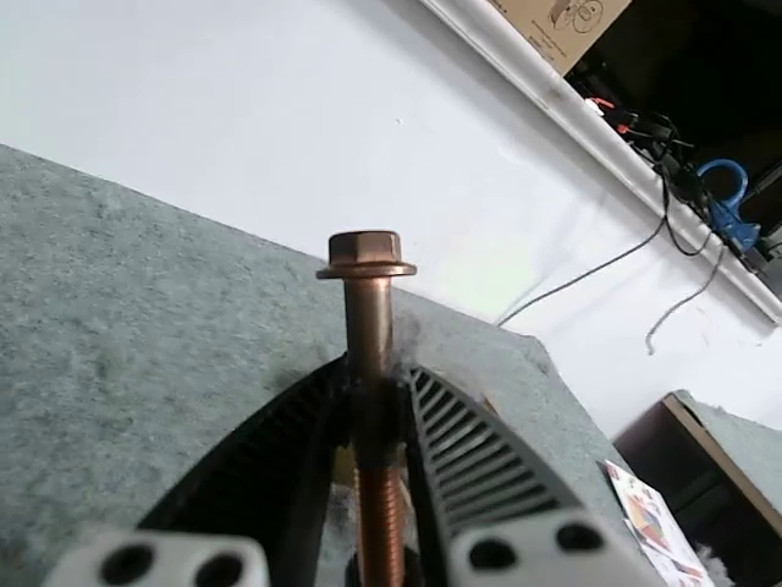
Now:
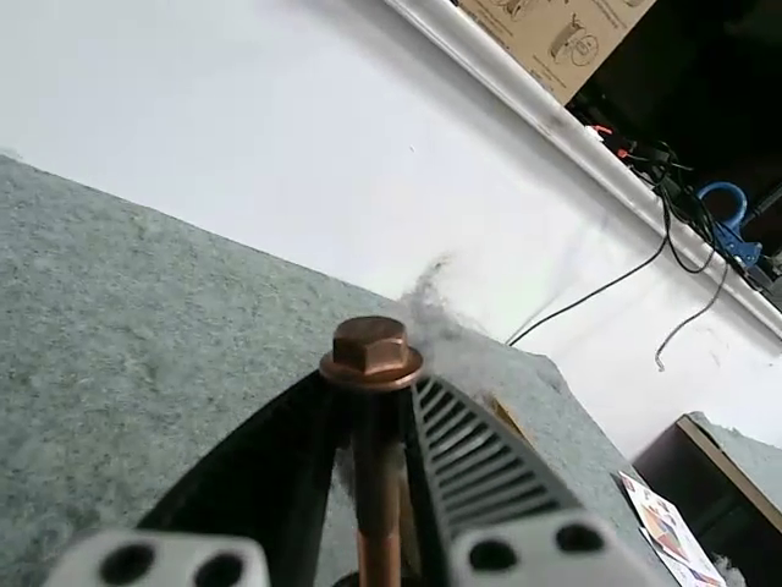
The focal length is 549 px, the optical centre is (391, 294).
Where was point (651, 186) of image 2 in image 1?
[651, 164]
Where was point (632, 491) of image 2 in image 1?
[616, 479]
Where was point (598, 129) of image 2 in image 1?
[598, 102]
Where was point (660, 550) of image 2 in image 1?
[643, 542]
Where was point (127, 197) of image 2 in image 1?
[85, 169]
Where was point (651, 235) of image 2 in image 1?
[649, 215]
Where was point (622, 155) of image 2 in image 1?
[622, 131]
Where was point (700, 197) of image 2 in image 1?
[700, 174]
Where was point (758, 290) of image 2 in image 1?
[753, 272]
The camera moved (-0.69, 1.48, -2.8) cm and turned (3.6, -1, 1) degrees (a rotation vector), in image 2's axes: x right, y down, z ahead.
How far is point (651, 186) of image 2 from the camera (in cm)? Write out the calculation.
Match in image 1: (651, 164)
Lens distortion: small
With the camera's turn undone = (651, 164) rotated by (-3.6, 1, -1) degrees = (657, 194)
Shift in y = 194 - 186 = 8 px, too small to triangulate
Depth by eye: about 63.4 cm
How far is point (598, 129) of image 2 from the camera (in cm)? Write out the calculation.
Match in image 1: (598, 102)
Lens distortion: small
With the camera's turn undone = (598, 102) rotated by (-3.6, 1, -1) degrees = (602, 135)
Shift in y = 135 - 129 = 6 px, too small to triangulate
Depth by eye: about 60.5 cm
